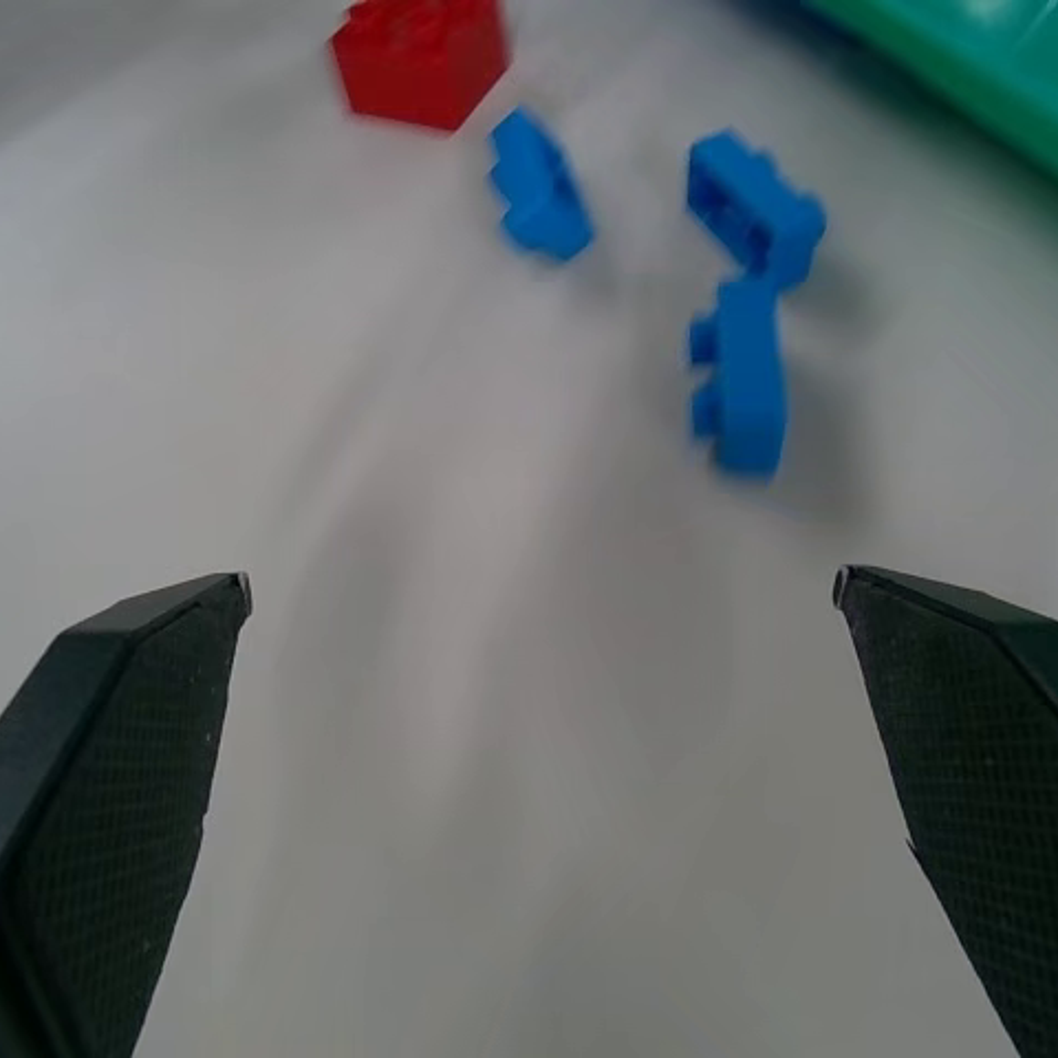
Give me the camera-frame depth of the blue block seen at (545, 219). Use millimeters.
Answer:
175
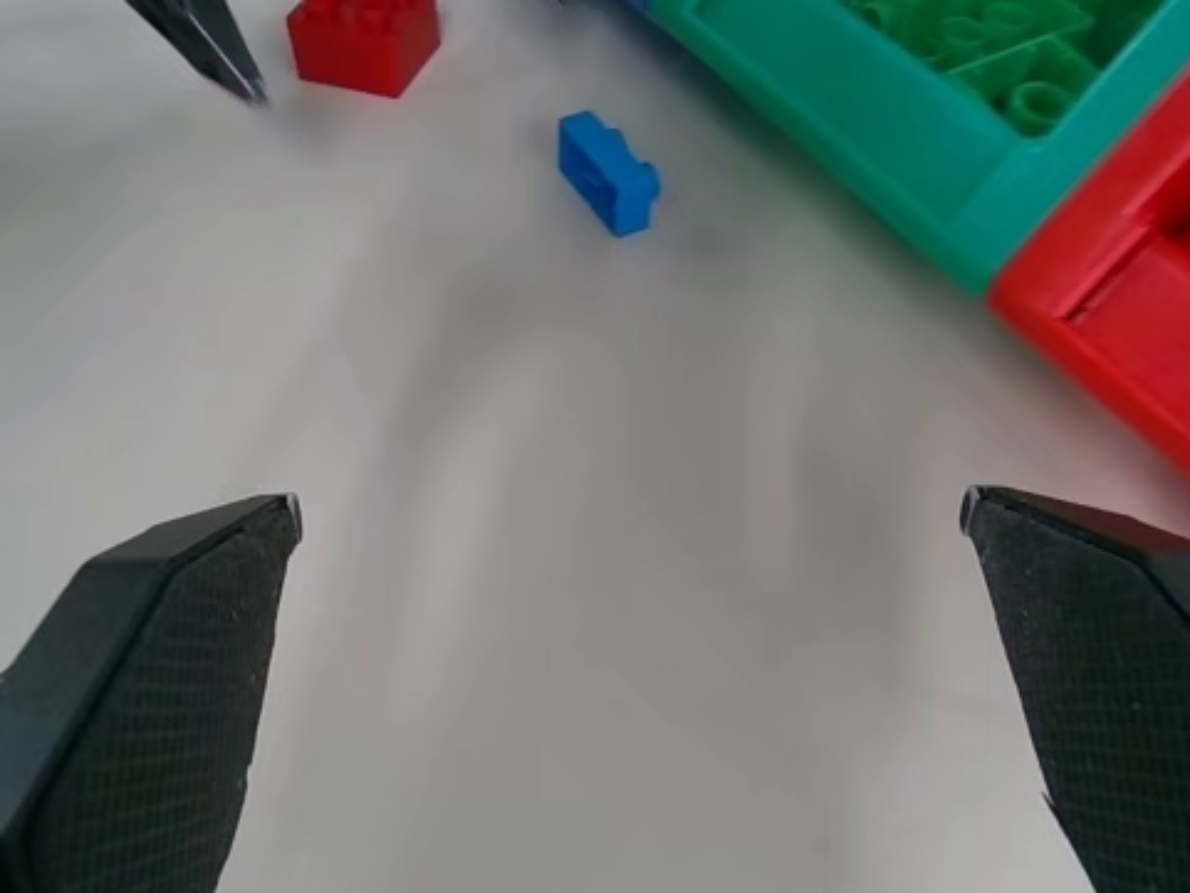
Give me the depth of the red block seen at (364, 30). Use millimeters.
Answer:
257
